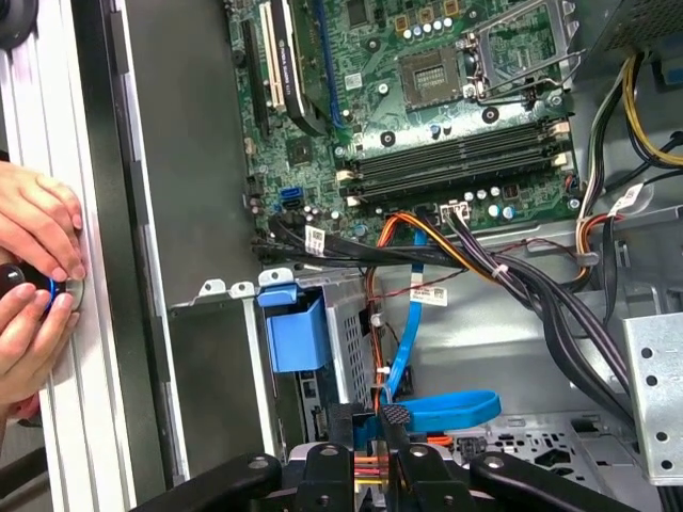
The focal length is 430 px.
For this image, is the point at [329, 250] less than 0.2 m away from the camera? No
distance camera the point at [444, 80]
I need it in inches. Approximately 12.2 in
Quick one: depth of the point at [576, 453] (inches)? Approximately 10.4 in
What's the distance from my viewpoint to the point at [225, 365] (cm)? Approximately 28.3 cm
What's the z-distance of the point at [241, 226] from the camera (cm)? Approximately 32.8 cm
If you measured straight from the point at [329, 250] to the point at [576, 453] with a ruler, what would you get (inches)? Approximately 7.9 in
